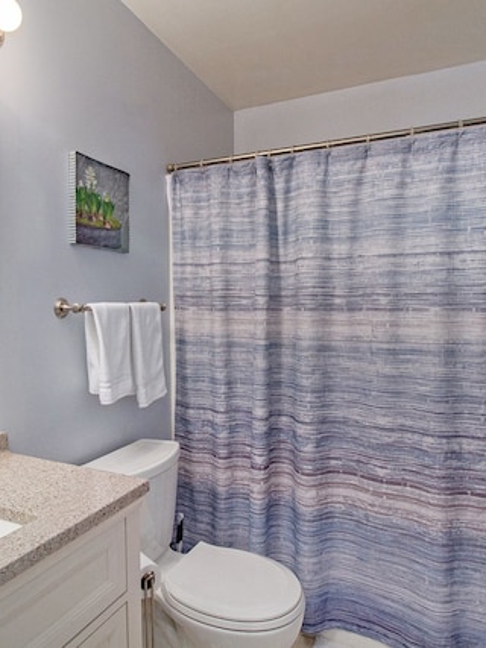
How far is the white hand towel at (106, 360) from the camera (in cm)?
147.9
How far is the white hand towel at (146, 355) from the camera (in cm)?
163.8
